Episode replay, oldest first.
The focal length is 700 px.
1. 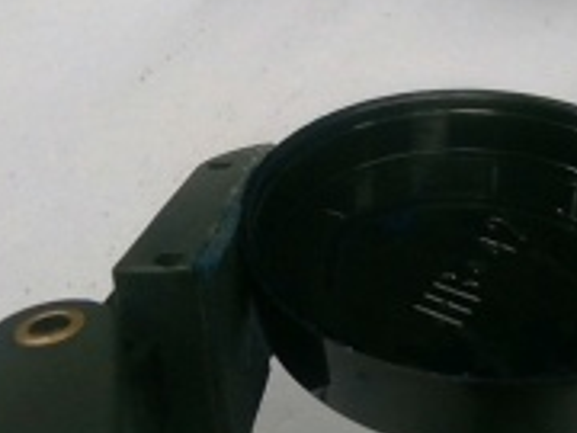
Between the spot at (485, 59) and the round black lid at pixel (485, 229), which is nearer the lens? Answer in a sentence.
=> Pretty sure it's the round black lid at pixel (485, 229).
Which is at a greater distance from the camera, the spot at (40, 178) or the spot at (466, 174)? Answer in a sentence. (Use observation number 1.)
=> The spot at (40, 178) is farther.
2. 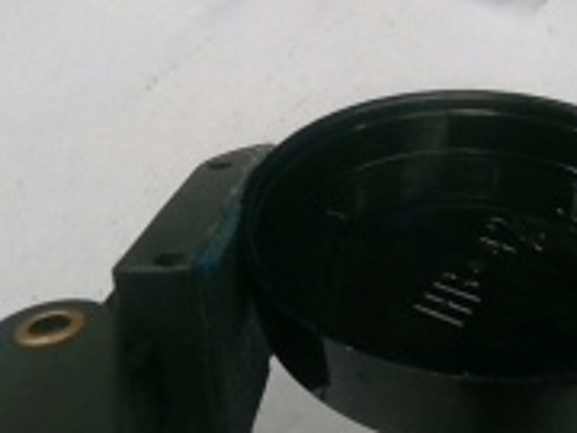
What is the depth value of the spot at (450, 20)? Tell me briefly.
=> Maybe 20.9 cm.
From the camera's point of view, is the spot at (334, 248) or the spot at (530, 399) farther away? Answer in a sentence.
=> The spot at (334, 248) sits farther back.
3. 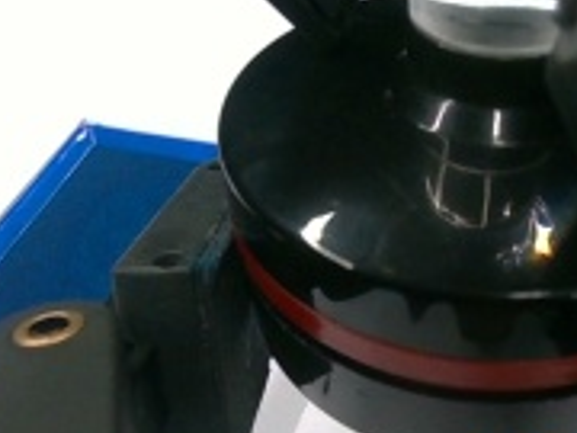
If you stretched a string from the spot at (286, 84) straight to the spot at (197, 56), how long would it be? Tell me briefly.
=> 23.1 cm
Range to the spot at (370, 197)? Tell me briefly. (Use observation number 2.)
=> Maybe 11.5 cm.
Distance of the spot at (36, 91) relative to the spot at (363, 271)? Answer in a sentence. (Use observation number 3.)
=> The distance is about 28.6 cm.
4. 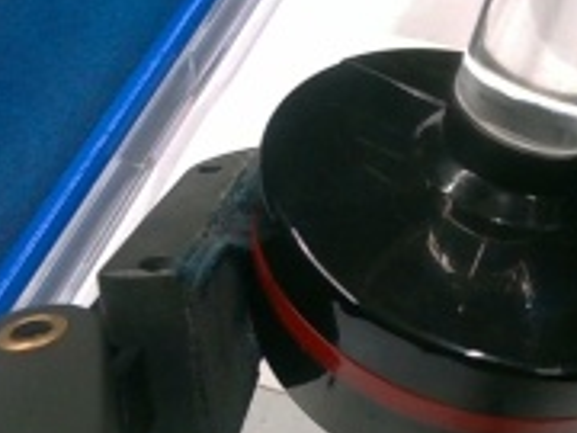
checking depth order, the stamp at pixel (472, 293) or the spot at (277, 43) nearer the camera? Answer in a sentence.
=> Pretty sure it's the stamp at pixel (472, 293).
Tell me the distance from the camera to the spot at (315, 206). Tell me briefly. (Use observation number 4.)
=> About 8.2 cm from the camera.
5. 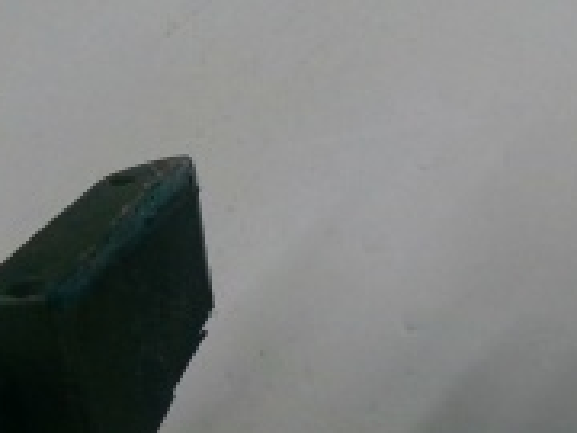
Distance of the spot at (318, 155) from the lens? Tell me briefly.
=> Estimated at 17.0 cm.
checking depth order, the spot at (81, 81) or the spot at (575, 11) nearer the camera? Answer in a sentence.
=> That's the spot at (575, 11).
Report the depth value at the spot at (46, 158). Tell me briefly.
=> Looks like 20.1 cm.
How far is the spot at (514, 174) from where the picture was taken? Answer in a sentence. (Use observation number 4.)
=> The depth is 7.6 cm.
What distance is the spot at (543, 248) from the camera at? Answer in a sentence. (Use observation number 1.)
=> I'd estimate 9.8 cm.
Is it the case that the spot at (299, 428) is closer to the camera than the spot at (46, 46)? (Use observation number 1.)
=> yes
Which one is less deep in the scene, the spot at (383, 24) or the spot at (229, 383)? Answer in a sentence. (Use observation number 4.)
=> The spot at (229, 383) is nearer.
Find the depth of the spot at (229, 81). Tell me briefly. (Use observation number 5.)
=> Roughly 19.5 cm from the viewpoint.
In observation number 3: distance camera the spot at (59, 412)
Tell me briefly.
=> 6.6 cm.
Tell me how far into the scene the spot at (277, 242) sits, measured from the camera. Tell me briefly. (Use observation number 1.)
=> 10.0 cm, roughly.
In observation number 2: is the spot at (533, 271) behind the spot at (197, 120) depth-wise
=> no
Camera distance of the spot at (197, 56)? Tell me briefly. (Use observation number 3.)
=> Somewhere near 31.5 cm.
